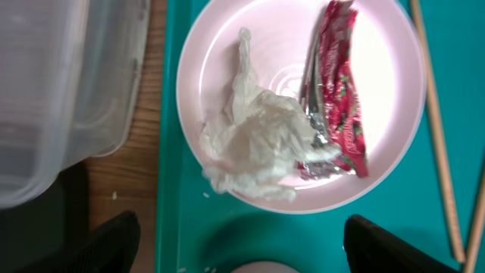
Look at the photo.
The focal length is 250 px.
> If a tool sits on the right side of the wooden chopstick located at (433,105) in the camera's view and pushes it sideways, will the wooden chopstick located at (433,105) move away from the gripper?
no
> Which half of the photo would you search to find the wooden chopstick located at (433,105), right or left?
right
